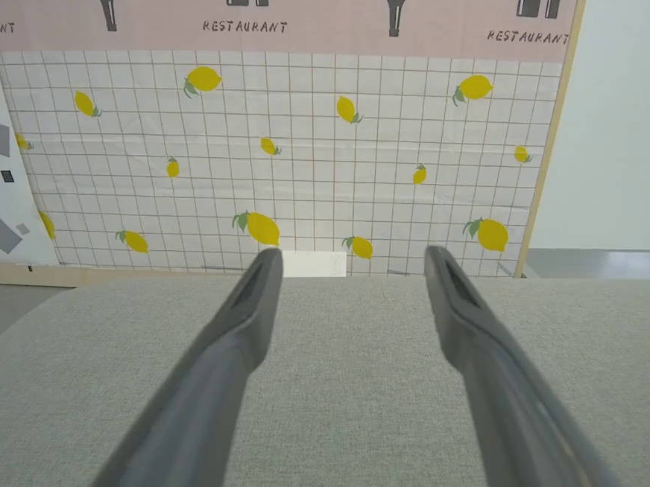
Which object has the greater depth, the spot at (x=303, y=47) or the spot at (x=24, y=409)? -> spot at (x=303, y=47)
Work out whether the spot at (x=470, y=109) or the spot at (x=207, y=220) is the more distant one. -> spot at (x=207, y=220)
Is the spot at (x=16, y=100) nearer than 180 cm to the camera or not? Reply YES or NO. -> YES
